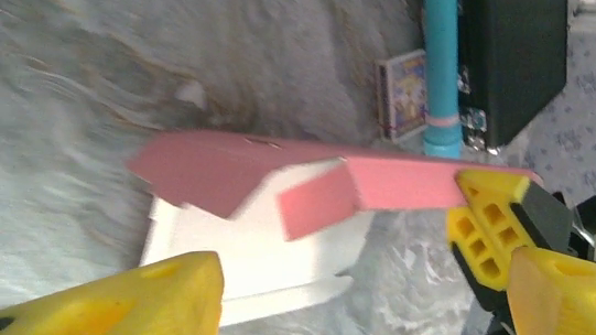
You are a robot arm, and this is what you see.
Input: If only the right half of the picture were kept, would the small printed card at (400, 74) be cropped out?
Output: No.
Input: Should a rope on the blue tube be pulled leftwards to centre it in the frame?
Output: Yes.
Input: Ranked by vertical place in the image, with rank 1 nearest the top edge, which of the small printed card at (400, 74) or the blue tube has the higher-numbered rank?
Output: The blue tube.
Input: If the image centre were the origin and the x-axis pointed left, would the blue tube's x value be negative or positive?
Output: Negative.
